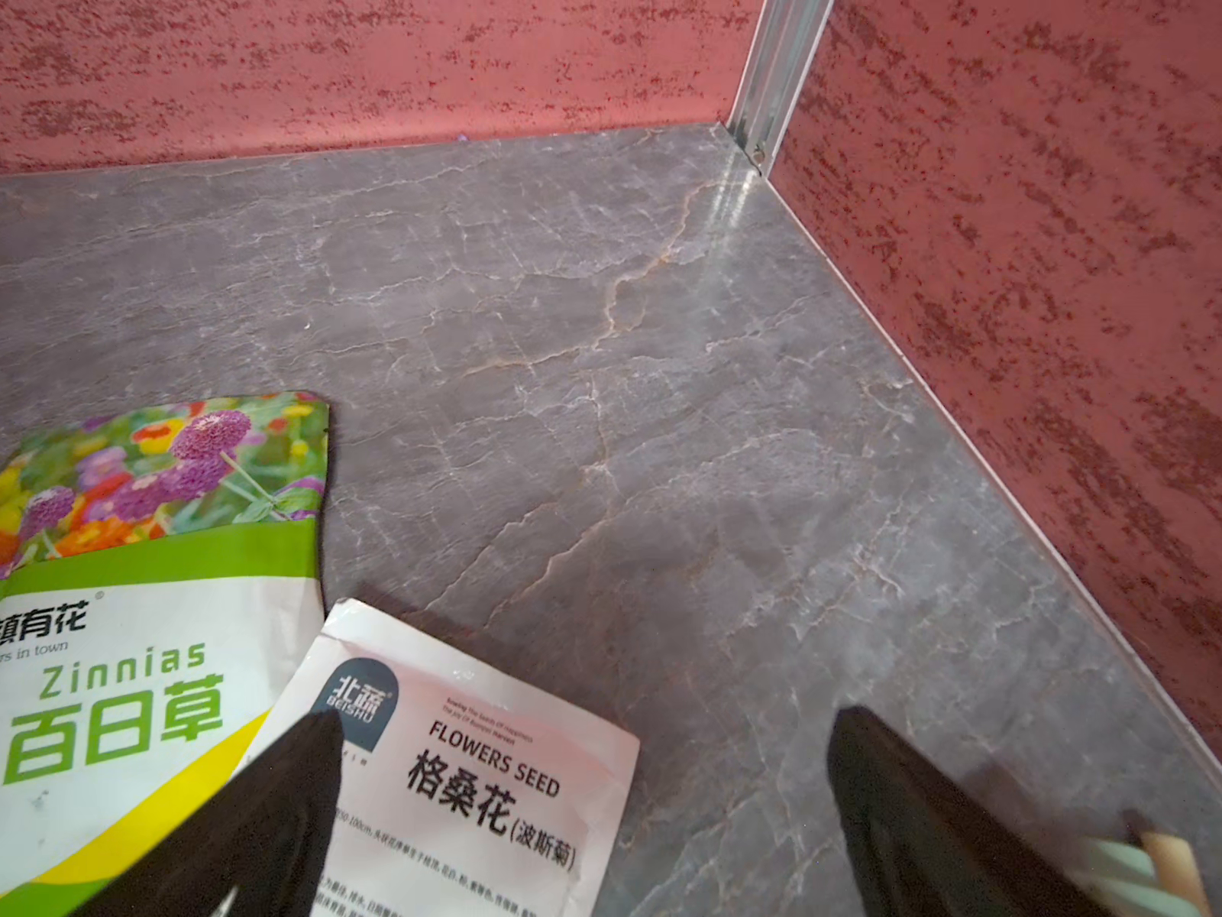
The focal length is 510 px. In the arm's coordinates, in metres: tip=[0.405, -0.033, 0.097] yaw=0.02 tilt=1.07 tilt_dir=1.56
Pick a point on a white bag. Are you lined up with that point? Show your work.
White bag: pixel (481, 785)
Where the gripper would land if it went straight down: (565, 779)
Offset right in the picture ≈ -0.025 m
Offset up in the picture ≈ -0.001 m
Picture right, in the arm's axes = (cos(yaw), sin(yaw)) = (cos(0.02), sin(0.02)) = (1.000, 0.020)
Picture up, in the arm's axes = (-sin(yaw), cos(yaw)) = (-0.020, 1.000)
Move = offset right × picture right + offset up × picture up = -0.025 × (1.000, 0.020) + (-0.001) × (-0.020, 1.000) = (-0.025, -0.002) m
New position = tip + move = (0.405, -0.033) + (-0.025, -0.002) = (0.380, -0.035) m
Length of the move = √((-0.025)² + (-0.002)²) = 0.025 m
Lined up (within 0.02 m)? 0.025 ≥ 0.02, so no
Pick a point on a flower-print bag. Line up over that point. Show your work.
Flower-print bag: pixel (114, 636)
Where the gripper would land if it went straight down: (565, 779)
Offset right in the picture ≈ -0.149 m
Offset up in the picture ≈ 0.036 m
Picture right, in the arm's axes = (cos(yaw), sin(yaw)) = (cos(0.02), sin(0.02)) = (1.000, 0.020)
Picture up, in the arm's axes = (-sin(yaw), cos(yaw)) = (-0.020, 1.000)
Move = offset right × picture right + offset up × picture up = -0.149 × (1.000, 0.020) + 0.036 × (-0.020, 1.000) = (-0.150, 0.033) m
New position = tip + move = (0.405, -0.033) + (-0.150, 0.033) = (0.255, 0.000) m
Length of the move = √((-0.150)² + 0.033²) = 0.154 m
Already lined up (within 0.02 m)? 0.154 ≥ 0.02, so no
